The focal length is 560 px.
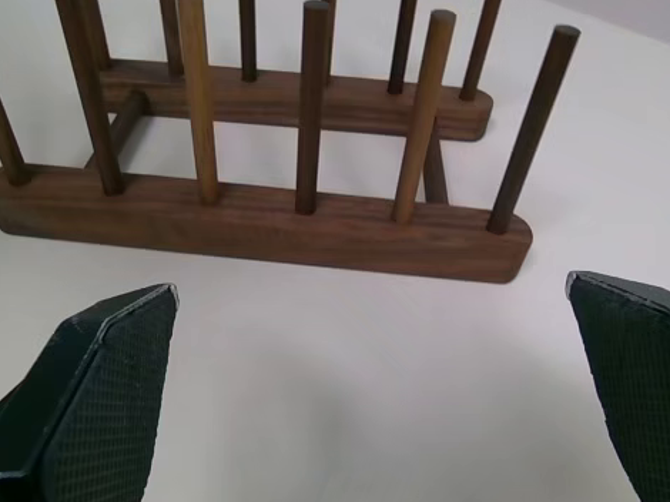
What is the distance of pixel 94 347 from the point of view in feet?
0.228

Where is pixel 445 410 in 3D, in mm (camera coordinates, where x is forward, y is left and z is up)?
(176, -35, -50)

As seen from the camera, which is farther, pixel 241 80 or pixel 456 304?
pixel 241 80

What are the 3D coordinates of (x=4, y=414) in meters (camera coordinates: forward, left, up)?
(0.060, 0.036, -0.018)

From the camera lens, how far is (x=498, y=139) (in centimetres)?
30.8

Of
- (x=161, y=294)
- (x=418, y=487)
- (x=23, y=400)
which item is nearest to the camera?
(x=23, y=400)

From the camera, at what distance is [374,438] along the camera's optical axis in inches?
6.69

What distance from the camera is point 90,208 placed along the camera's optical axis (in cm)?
21.5

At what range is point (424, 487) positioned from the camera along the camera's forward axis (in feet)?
0.523

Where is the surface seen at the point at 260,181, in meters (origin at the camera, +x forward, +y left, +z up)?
(0.265, 0.035, 0.032)

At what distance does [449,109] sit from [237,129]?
110mm

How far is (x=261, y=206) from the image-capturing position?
0.707 feet

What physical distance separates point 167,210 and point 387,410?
111 millimetres

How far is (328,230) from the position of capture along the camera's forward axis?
0.212 meters

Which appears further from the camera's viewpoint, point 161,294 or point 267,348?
point 267,348

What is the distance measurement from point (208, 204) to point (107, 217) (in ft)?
0.134

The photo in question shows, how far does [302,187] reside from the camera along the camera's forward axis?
0.204 metres

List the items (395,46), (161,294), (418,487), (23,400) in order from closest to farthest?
(23,400), (161,294), (418,487), (395,46)

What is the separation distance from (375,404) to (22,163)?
159mm

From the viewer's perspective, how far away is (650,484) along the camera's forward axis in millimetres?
78

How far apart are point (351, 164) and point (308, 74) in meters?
0.106

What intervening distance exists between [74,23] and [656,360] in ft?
0.595

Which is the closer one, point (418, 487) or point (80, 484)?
point (80, 484)
